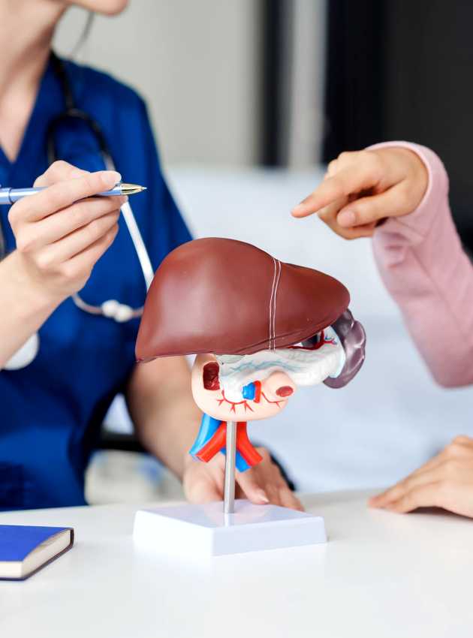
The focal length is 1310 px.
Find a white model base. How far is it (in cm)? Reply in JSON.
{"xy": [224, 528], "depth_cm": 98.6}
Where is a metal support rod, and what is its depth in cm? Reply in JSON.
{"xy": [230, 468], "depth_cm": 102.8}
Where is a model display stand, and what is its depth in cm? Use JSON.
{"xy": [242, 377], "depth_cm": 99.7}
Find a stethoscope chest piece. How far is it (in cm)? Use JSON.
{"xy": [24, 354], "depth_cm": 124.6}
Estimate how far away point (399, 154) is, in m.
1.186
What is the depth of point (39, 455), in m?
1.293
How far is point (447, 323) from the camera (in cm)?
133.8
